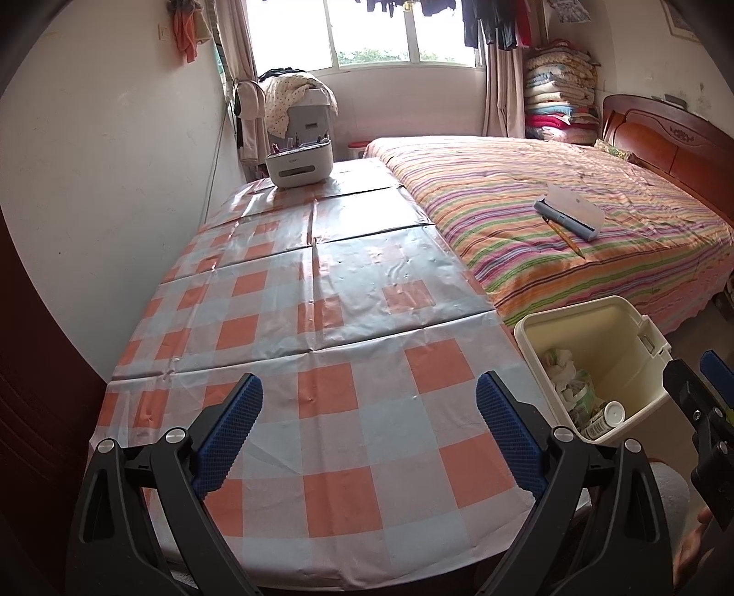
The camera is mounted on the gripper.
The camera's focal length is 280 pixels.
In this picture, how far from the camera is the spot at pixel (x=392, y=262)? I need it in centimeters. Reply in plain English.
Around 41.6 cm.

How far away does the spot at pixel (x=241, y=113) sit from the point where this was shot? I need it in centimeters. Reply in plain English.
Around 122.8 cm.

Can you tell me which is farther away, the spot at pixel (x=215, y=118) or the spot at pixel (x=503, y=297)? Reply in plain English.
I'd go with the spot at pixel (x=215, y=118).

Quick one: depth of the spot at pixel (x=244, y=521)? I need it in centimeters. Reply in plain English.
Roughly 16.1 cm from the viewpoint.

What is the distance between the camera and the spot at pixel (x=459, y=388)? I need it in centimeters. Reply in plain English.
It's about 24.4 cm away.

Estimate the true distance between the spot at pixel (x=459, y=388) and the spot at pixel (x=215, y=118). I need it in centimeters. Reply in plain English.
Around 159.9 cm, point to point.

From the camera, how far is the spot at pixel (x=279, y=314)? I need it in centimeters. Reply in plain English.
I'd say 35.7 cm.

